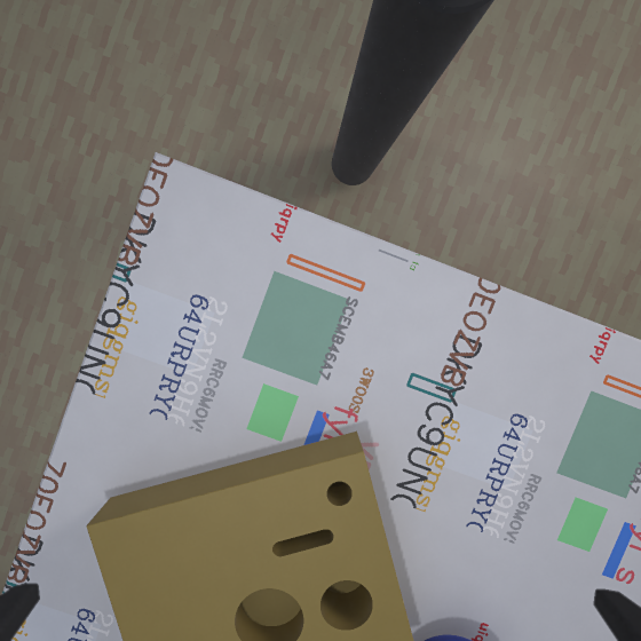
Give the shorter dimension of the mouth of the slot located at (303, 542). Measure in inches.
0.4 inches
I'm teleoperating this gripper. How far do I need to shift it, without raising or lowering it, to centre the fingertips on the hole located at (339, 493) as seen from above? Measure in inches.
3.8 inches
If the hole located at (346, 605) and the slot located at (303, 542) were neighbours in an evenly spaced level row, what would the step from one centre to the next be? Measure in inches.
2.2 inches
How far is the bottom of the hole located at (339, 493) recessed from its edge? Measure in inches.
1.4 inches
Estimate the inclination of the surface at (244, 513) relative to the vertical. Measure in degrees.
90 degrees
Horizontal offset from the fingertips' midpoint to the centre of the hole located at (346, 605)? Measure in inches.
7.0 inches
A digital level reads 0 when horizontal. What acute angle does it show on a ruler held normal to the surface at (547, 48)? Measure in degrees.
90 degrees
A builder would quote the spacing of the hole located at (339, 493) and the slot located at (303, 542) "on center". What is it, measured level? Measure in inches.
1.7 inches
